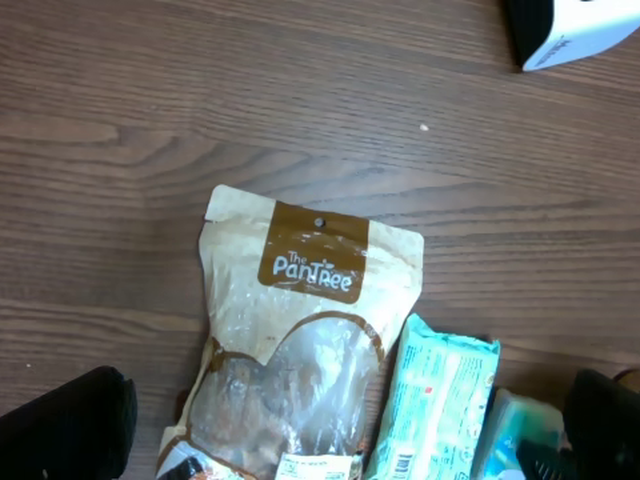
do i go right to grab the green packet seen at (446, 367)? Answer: yes
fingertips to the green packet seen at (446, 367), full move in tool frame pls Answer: right by 0.077 m, down by 0.141 m, forward by 0.163 m
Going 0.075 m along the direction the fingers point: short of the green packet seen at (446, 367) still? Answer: yes
